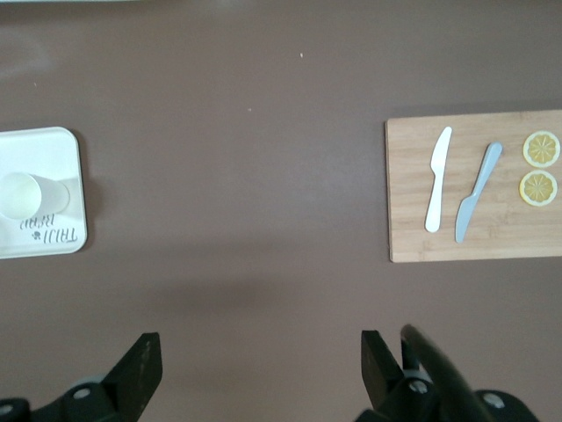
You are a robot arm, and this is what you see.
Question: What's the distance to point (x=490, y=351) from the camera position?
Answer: About 22.6 inches.

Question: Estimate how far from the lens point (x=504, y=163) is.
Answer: About 21.8 inches.

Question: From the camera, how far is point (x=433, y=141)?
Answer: About 21.9 inches.

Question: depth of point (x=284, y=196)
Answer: About 22.9 inches.

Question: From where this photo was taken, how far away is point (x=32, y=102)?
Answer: About 23.4 inches.

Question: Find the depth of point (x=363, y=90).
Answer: About 22.5 inches.

